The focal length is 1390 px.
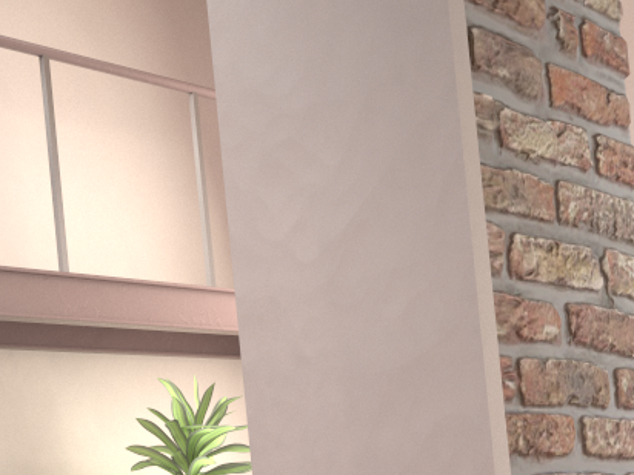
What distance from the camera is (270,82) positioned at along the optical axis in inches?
74.0

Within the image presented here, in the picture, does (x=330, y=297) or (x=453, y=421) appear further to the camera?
(x=330, y=297)

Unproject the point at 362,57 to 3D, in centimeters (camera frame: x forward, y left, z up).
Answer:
(178, -6, 21)

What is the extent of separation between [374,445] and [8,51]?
573 centimetres

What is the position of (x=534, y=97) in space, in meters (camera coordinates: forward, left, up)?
(1.83, -0.28, 0.17)

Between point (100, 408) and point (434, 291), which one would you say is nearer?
point (434, 291)

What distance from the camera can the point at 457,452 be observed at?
5.34 feet

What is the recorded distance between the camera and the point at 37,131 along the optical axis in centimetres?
713

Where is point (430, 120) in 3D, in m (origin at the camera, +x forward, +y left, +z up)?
(1.70, -0.13, 0.13)

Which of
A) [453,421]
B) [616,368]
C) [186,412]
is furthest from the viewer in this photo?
[186,412]

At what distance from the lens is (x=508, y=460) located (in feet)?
5.30

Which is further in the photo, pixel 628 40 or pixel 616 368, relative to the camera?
pixel 628 40

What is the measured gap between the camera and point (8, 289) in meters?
5.76

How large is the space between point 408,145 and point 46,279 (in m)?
4.39

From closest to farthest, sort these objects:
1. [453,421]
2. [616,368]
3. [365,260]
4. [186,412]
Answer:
[453,421]
[365,260]
[616,368]
[186,412]

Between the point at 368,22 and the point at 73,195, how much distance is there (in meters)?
5.58

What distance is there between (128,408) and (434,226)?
5529mm

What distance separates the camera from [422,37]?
172 centimetres

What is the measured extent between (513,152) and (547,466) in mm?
391

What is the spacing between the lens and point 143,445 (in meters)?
7.06

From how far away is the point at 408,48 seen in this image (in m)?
1.73

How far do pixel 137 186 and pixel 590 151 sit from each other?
5.80 m

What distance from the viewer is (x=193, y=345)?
7453 mm
